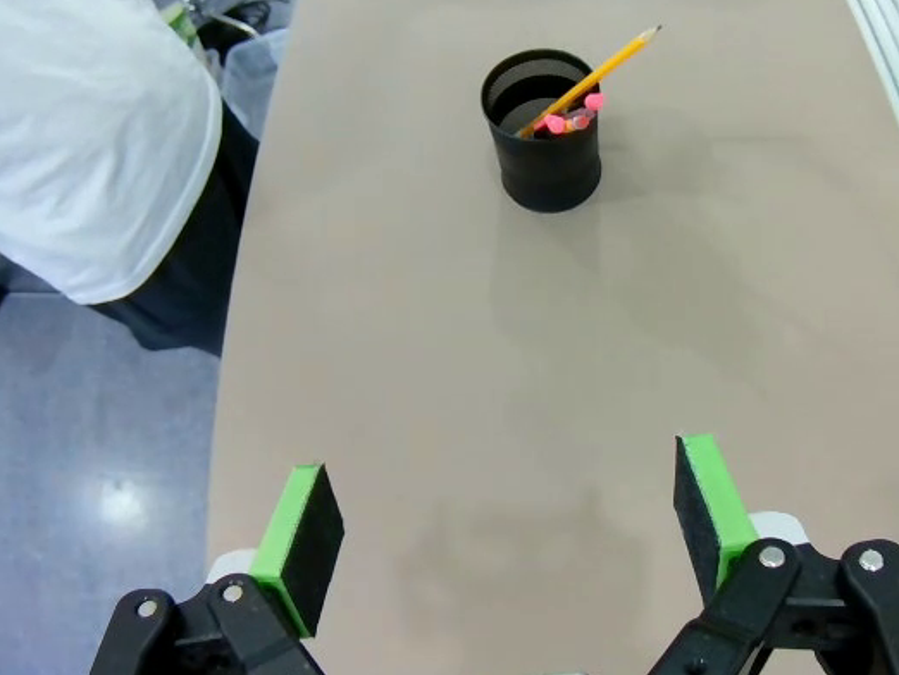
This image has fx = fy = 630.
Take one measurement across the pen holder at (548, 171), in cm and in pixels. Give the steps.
Real size ≈ 12.5 cm
Opposite edges: (529, 50), (557, 210)
Size in pixels = √((557 − 529)² + (210 − 50)²) = 162 px
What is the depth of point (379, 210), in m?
0.520
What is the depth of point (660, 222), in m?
0.475
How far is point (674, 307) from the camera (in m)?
0.450
